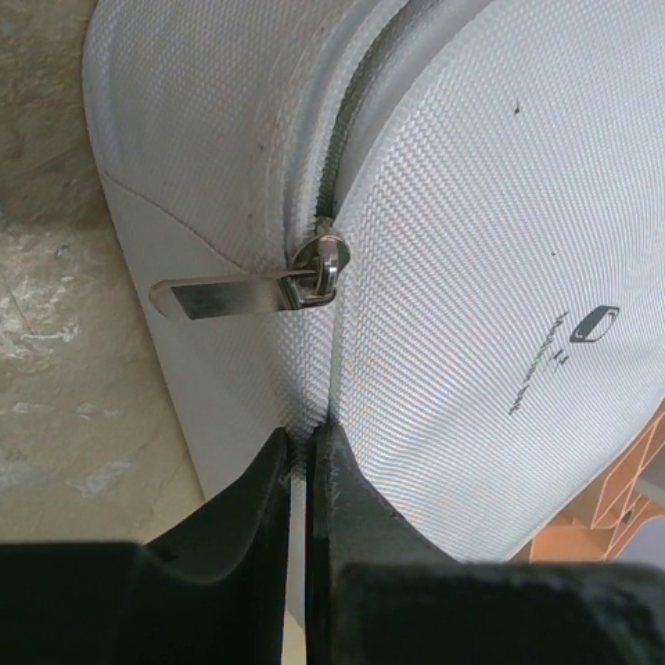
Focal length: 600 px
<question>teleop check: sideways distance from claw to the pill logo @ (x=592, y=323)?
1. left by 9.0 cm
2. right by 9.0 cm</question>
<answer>2</answer>
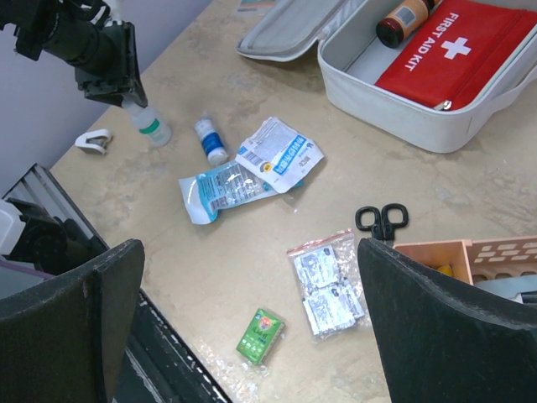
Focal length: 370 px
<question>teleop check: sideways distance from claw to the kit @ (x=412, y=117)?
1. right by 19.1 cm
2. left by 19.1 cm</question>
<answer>1</answer>
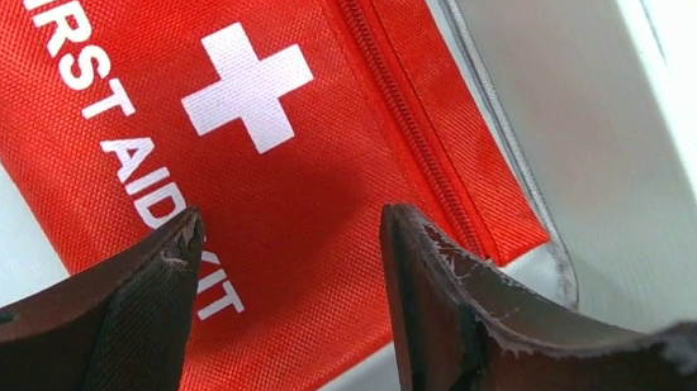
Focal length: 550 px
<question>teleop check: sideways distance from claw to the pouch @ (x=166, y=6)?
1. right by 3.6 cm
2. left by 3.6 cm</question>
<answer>2</answer>
